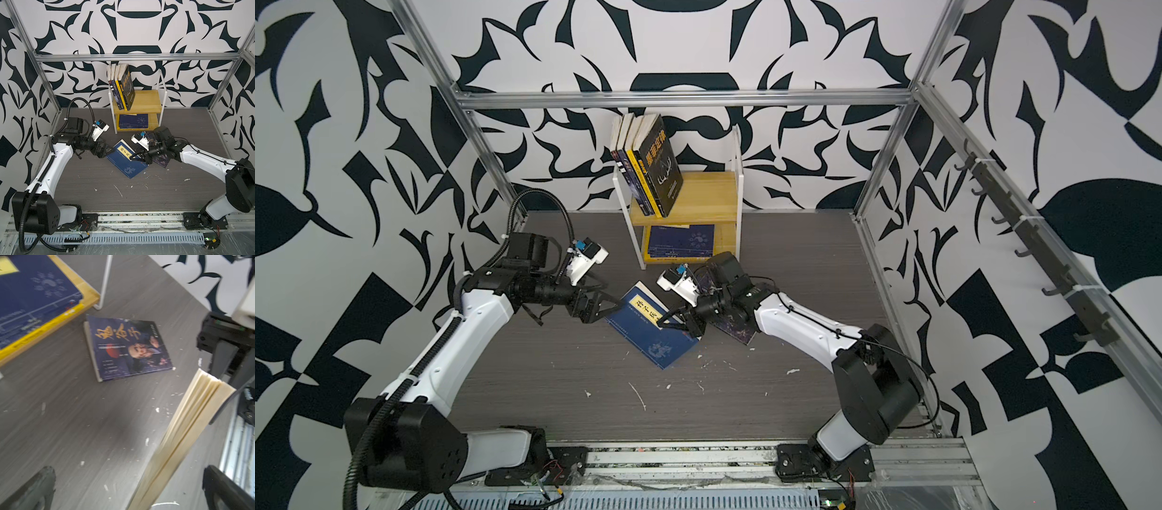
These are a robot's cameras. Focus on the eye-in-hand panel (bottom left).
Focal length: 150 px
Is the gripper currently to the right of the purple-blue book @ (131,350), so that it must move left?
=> No
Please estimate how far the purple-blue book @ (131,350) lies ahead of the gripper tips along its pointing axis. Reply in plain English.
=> For the fingertips to be even with the purple-blue book @ (131,350), the arm must advance 32.8cm.
